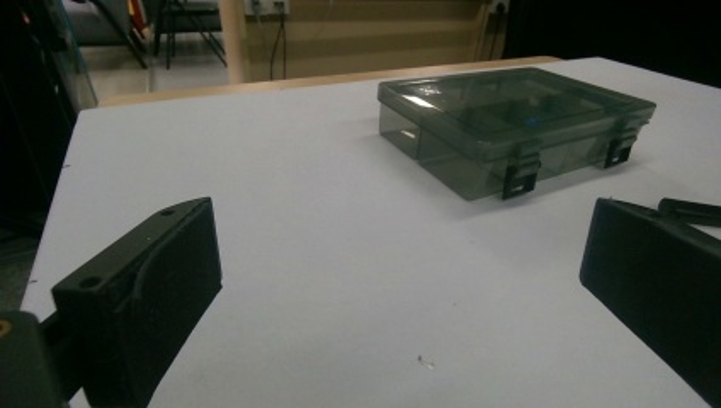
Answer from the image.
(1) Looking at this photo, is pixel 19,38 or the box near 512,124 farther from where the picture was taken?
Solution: pixel 19,38
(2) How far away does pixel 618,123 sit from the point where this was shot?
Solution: about 28.8 cm
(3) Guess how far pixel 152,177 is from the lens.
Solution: about 26.3 cm
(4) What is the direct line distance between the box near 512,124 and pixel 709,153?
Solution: about 23.9 cm
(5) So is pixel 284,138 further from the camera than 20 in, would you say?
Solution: no
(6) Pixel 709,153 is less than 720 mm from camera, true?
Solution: yes
